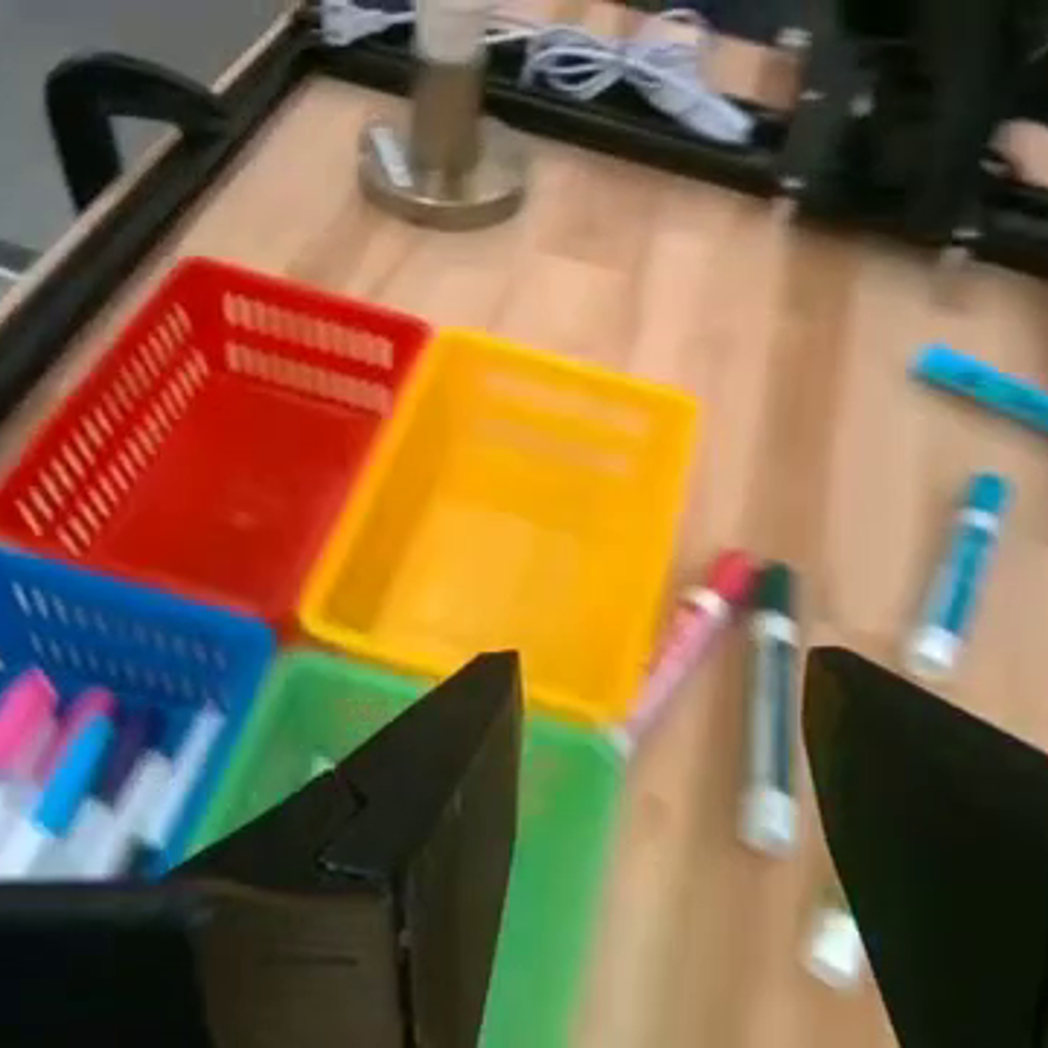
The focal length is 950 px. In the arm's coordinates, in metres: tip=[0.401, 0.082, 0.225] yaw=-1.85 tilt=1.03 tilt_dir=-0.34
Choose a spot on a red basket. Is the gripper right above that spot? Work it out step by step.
Red basket: at (181, 478)
Going straight down, the gripper lands: below the image
Error right in the image ~ -0.163 m
Error up in the image ~ 0.212 m
Image right, in the arm's axes = (cos(yaw), sin(yaw)) = (cos(-1.85), sin(-1.85)) = (-0.276, -0.961)
Image up, in the arm's axes = (-sin(yaw), cos(yaw)) = (0.961, -0.276)
Move = error right * image right + error up * image up = -0.163 * (-0.276, -0.961) + 0.212 * (0.961, -0.276) = (0.249, 0.098) m
New position = tip + move = (0.401, 0.082) + (0.249, 0.098) = (0.650, 0.180) m
Length of the move = sqrt(0.249**2 + 0.098**2) = 0.268 m
Lined up (within 0.02 m)? 0.268 >= 0.02, so no
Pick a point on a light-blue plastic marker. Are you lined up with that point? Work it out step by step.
Light-blue plastic marker: at (944, 368)
Going straight down, the gripper lands: below the image
Error right in the image ~ 0.199 m
Error up in the image ~ 0.325 m
Image right, in the arm's axes = (cos(yaw), sin(yaw)) = (cos(-1.85), sin(-1.85)) = (-0.276, -0.961)
Image up, in the arm's axes = (-sin(yaw), cos(yaw)) = (0.961, -0.276)
Move = error right * image right + error up * image up = 0.199 * (-0.276, -0.961) + 0.325 * (0.961, -0.276) = (0.257, -0.281) m
New position = tip + move = (0.401, 0.082) + (0.257, -0.281) = (0.658, -0.199) m
Length of the move = sqrt(0.257**2 + (-0.281)**2) = 0.381 m
Lined up (within 0.02 m)? 0.381 >= 0.02, so no
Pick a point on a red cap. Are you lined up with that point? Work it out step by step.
Red cap: at (732, 572)
Going straight down, the gripper lands: below the image
Error right in the image ~ 0.070 m
Error up in the image ~ 0.180 m
Image right, in the arm's axes = (cos(yaw), sin(yaw)) = (cos(-1.85), sin(-1.85)) = (-0.276, -0.961)
Image up, in the arm's axes = (-sin(yaw), cos(yaw)) = (0.961, -0.276)
Move = error right * image right + error up * image up = 0.070 * (-0.276, -0.961) + 0.180 * (0.961, -0.276) = (0.154, -0.117) m
New position = tip + move = (0.401, 0.082) + (0.154, -0.117) = (0.555, -0.035) m
Length of the move = sqrt(0.154**2 + (-0.117)**2) = 0.193 m
Lined up (within 0.02 m)? 0.193 >= 0.02, so no
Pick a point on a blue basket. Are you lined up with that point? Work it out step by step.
Blue basket: at (7, 612)
Going straight down, the gripper lands: below the image
Error right in the image ~ -0.191 m
Error up in the image ~ 0.123 m
Image right, in the arm's axes = (cos(yaw), sin(yaw)) = (cos(-1.85), sin(-1.85)) = (-0.276, -0.961)
Image up, in the arm's axes = (-sin(yaw), cos(yaw)) = (0.961, -0.276)
Move = error right * image right + error up * image up = -0.191 * (-0.276, -0.961) + 0.123 * (0.961, -0.276) = (0.171, 0.150) m
New position = tip + move = (0.401, 0.082) + (0.171, 0.150) = (0.572, 0.232) m
Length of the move = sqrt(0.171**2 + 0.150**2) = 0.227 m
Lined up (within 0.02 m)? 0.227 >= 0.02, so no
